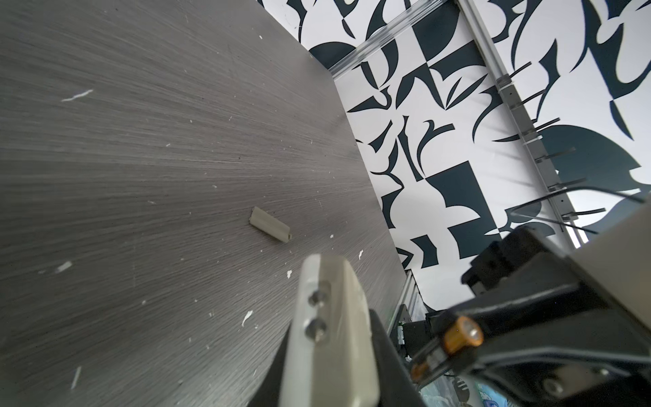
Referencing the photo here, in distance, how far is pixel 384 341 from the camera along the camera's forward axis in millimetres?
73

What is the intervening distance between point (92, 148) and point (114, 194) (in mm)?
34

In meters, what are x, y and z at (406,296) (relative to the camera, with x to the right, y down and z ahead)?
(0.207, 0.271, 0.646)

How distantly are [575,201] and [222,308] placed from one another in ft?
2.731

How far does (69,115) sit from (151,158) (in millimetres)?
51

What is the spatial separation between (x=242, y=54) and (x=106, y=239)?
325 millimetres

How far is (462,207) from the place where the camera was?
70.9 centimetres

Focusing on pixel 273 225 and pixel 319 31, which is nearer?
pixel 273 225

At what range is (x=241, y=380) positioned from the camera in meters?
0.196

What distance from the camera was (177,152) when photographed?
21.8 cm

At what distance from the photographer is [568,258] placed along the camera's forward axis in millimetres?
128

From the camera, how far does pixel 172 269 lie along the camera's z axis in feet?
0.593

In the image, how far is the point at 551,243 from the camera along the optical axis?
14.0 centimetres

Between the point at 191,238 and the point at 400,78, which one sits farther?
the point at 400,78

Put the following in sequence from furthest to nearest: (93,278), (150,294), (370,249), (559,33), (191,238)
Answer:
(559,33) → (370,249) → (191,238) → (150,294) → (93,278)

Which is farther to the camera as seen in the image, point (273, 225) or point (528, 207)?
point (528, 207)

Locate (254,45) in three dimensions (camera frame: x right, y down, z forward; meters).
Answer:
(-0.146, -0.254, 0.415)

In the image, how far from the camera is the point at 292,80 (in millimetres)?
509

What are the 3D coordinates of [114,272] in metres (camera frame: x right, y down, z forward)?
(-0.146, 0.048, 0.151)

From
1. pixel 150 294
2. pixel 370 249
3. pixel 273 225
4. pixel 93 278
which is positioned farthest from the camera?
pixel 370 249

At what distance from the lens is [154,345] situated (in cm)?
15.6

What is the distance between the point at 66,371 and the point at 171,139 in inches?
6.59

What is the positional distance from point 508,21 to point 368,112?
0.451 metres
